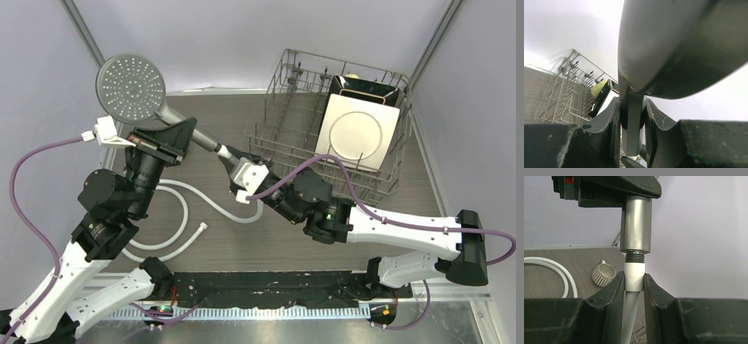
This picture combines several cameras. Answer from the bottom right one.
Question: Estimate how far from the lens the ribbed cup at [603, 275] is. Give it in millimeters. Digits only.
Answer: 572

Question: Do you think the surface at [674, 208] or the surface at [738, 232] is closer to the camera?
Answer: surface at [738, 232]

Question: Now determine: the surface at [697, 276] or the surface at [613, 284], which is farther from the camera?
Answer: surface at [697, 276]

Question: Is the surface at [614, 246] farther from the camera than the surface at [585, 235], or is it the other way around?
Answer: surface at [614, 246]

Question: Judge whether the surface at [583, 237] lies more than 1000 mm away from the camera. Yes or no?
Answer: No

